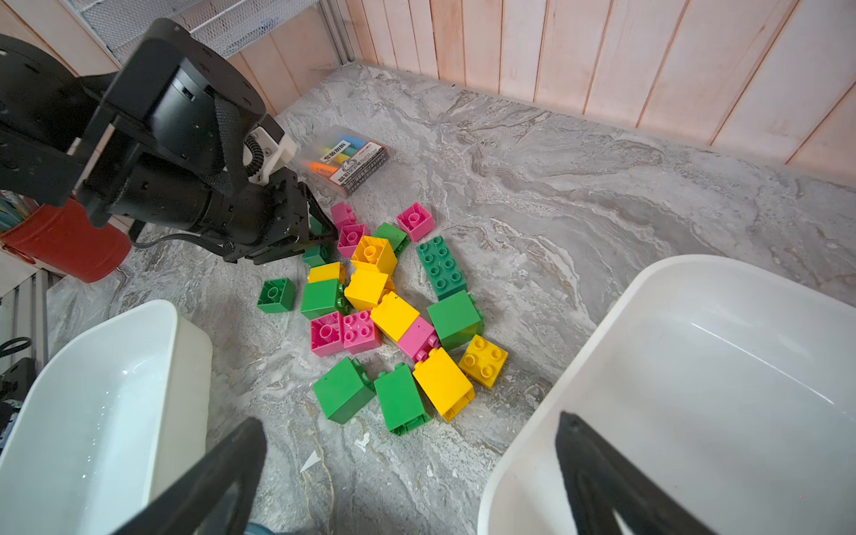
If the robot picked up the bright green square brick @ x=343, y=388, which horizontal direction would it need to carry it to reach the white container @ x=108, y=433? left
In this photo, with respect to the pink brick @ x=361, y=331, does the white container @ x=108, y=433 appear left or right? left
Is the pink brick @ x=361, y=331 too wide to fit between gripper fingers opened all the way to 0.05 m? no
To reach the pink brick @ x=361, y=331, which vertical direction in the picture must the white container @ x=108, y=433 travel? up
